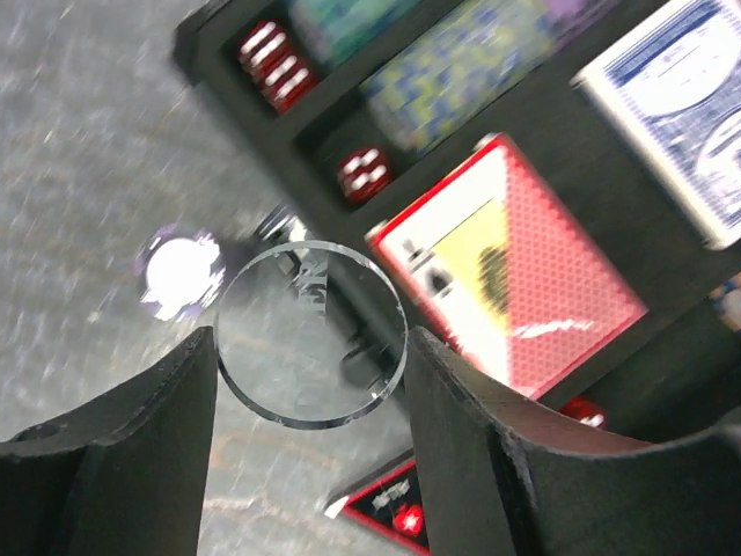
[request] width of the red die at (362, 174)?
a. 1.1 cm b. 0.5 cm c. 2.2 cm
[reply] c
